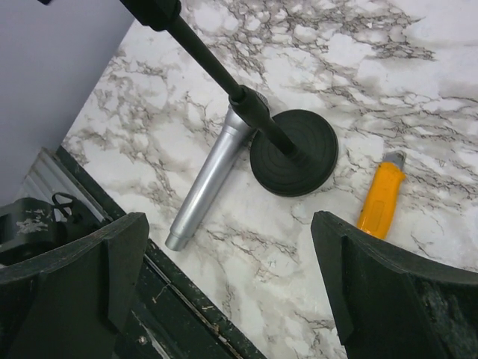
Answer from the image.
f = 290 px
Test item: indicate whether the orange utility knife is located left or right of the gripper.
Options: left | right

right

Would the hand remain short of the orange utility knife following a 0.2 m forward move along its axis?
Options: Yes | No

No

